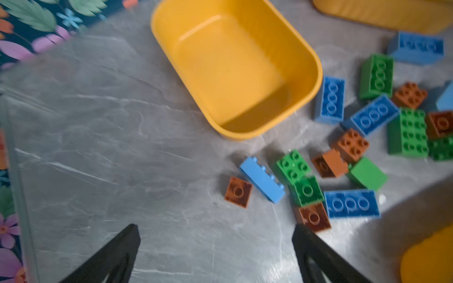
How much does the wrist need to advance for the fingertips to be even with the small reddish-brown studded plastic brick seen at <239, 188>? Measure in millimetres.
110 mm
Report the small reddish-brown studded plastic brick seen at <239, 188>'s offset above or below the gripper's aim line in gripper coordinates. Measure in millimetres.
Down 64 mm
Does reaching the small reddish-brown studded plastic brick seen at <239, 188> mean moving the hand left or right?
Right
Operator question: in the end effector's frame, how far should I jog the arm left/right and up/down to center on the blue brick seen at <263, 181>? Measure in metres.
Right 0.061 m / down 0.048 m
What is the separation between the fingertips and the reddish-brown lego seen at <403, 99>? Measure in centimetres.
32.4 cm
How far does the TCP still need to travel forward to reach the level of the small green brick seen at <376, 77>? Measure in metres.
0.193 m
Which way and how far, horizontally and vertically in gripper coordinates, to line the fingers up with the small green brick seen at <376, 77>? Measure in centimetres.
Right 24.5 cm / up 6.4 cm
